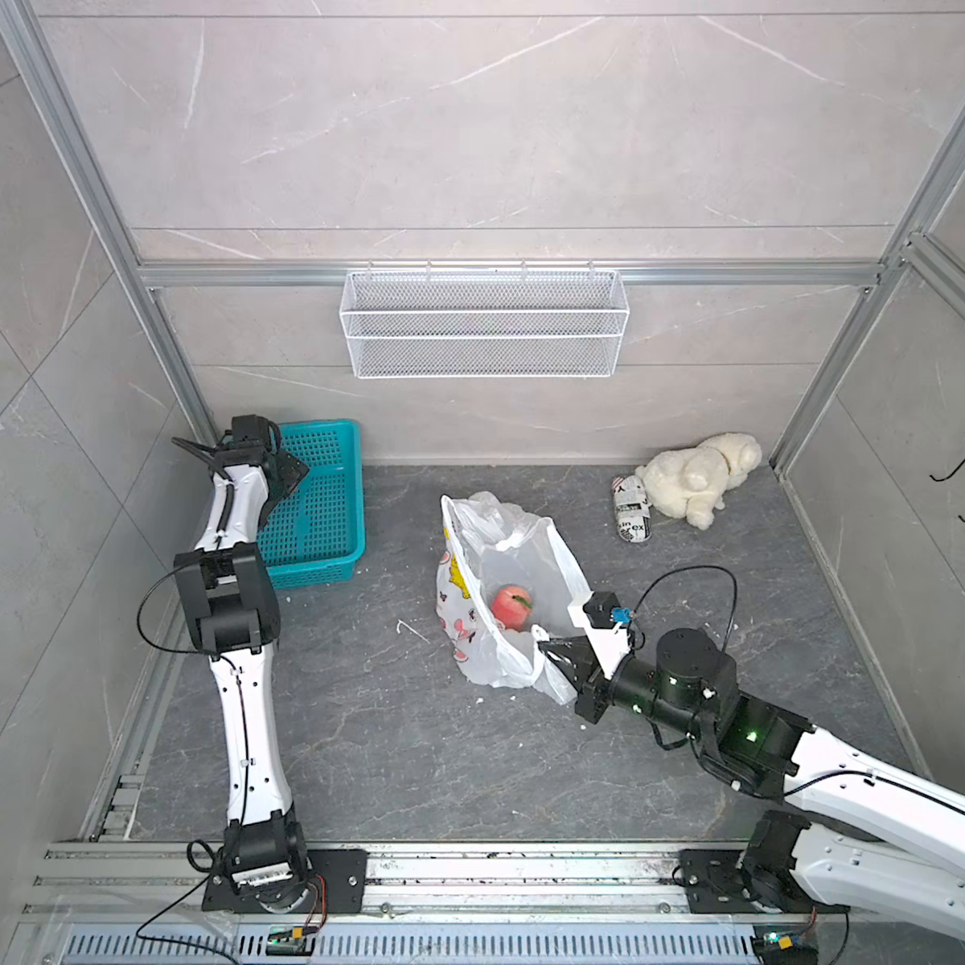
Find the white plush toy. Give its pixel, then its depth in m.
(686, 483), 1.060 m
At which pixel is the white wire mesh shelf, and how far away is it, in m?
(556, 309), 0.938 m
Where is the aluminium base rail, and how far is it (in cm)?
(81, 905), 74.4 cm
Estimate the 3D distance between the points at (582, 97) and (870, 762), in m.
0.821
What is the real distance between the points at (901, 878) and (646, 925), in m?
0.310
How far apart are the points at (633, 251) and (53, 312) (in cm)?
84.0
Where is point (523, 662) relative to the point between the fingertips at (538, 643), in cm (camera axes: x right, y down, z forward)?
-1.6, 3.0, 2.8
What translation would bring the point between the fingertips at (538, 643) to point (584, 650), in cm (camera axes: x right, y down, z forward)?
4.0, -1.2, -8.5
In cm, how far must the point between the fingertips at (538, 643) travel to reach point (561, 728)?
23.6
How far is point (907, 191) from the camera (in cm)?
85.6
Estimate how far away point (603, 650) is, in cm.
63.2
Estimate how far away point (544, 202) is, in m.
0.861
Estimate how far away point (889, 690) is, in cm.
97.2
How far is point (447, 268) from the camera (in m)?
0.913
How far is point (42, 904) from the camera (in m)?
0.750
